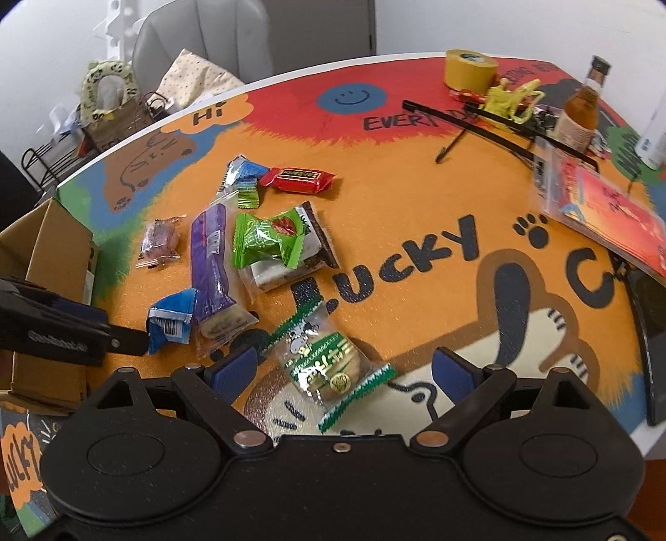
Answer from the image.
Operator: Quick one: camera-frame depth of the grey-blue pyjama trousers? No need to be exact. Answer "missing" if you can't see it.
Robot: missing
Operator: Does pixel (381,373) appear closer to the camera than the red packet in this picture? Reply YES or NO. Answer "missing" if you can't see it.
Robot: YES
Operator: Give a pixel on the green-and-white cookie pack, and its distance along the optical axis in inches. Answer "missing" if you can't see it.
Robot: (327,363), 8 inches
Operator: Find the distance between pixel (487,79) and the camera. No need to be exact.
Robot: around 14 inches
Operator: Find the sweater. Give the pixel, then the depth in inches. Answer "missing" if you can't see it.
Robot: missing
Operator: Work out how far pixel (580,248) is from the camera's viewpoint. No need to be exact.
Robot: around 10 inches
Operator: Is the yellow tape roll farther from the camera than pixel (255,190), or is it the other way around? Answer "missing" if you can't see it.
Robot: the yellow tape roll
